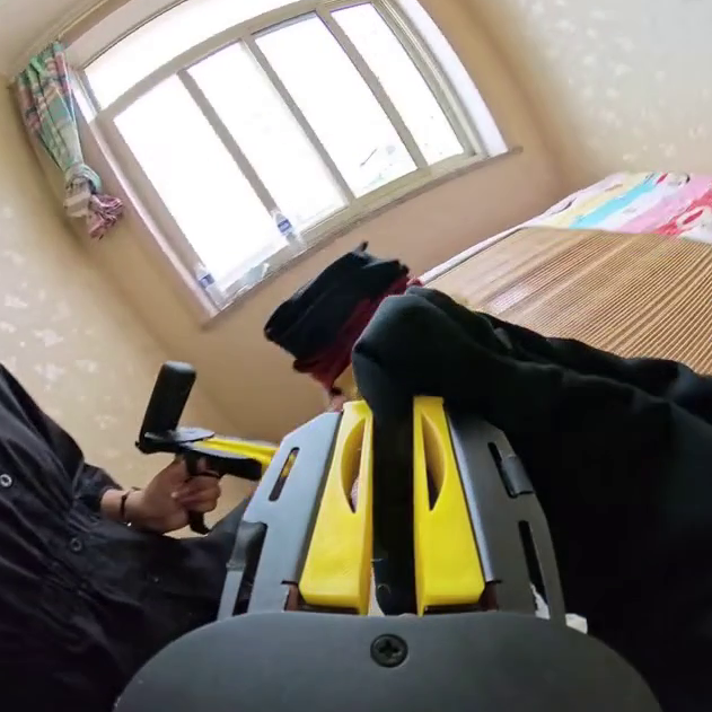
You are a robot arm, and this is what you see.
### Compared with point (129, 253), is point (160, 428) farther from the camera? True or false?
False.

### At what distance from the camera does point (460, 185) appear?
1.40 m.

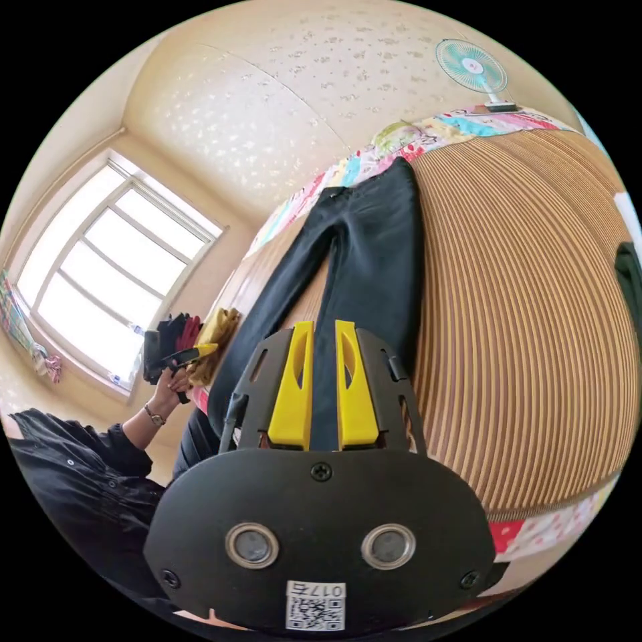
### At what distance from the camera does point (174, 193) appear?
1.17 m.

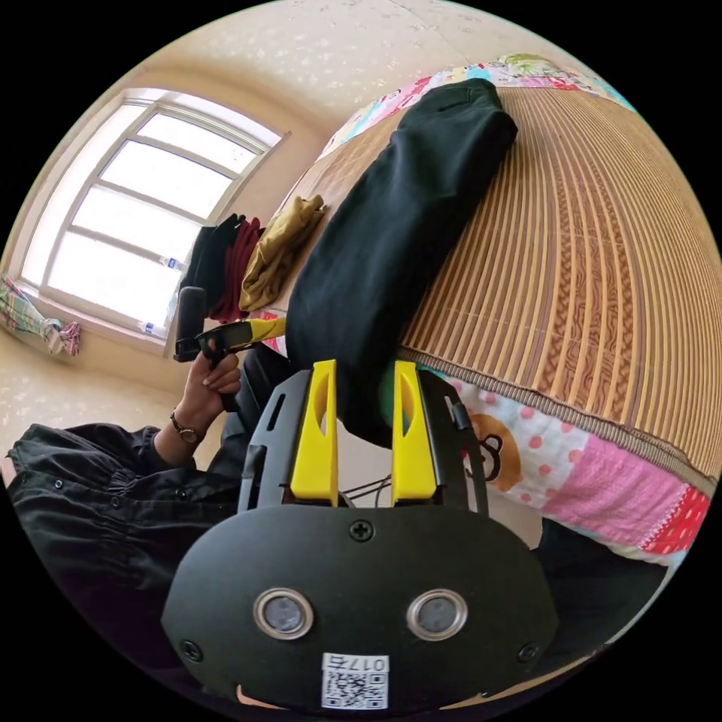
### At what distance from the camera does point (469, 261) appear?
0.16 m.

